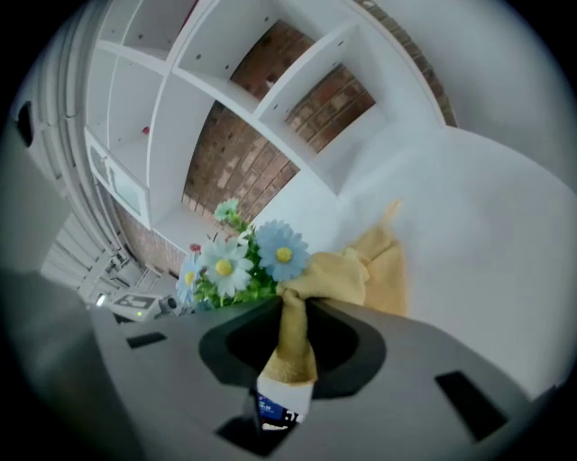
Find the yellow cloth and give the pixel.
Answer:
(347,275)

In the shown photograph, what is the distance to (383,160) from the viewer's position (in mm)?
250

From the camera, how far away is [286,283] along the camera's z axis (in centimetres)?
10.5

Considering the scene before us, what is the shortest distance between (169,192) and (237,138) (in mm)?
419

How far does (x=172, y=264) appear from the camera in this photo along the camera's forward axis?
5.310 ft

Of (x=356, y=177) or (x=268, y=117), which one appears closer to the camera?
(x=268, y=117)

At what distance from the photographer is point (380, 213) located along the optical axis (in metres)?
0.20

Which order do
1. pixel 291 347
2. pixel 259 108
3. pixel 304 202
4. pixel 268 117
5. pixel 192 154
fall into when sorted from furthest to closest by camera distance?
pixel 192 154 → pixel 304 202 → pixel 268 117 → pixel 259 108 → pixel 291 347

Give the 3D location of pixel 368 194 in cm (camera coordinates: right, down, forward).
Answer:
(14.9, -6.7, 24.3)

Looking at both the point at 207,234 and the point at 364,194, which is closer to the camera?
the point at 364,194

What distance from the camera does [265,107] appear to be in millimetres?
196

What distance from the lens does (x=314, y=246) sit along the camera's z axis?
0.30m

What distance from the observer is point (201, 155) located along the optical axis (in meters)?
0.57

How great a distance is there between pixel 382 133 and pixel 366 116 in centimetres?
9.2

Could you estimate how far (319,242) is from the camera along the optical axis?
0.29 m

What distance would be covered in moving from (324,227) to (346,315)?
9.65 inches

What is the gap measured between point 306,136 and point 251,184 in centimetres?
33.9

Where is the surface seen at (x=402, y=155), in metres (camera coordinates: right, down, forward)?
(0.224, -0.150, 0.212)
